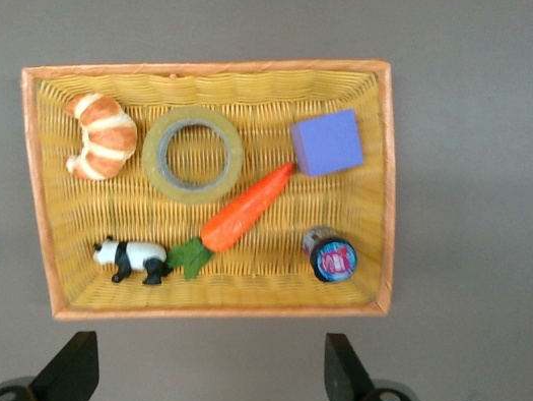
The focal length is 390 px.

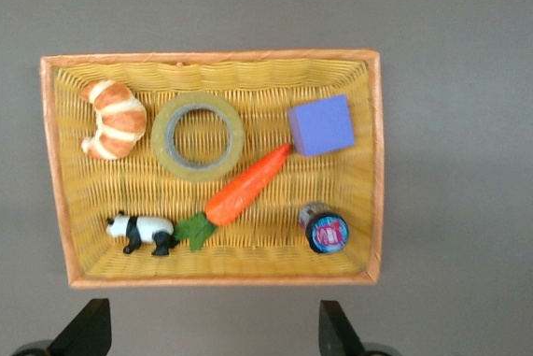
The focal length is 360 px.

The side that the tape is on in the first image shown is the left.
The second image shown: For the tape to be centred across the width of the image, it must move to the right.
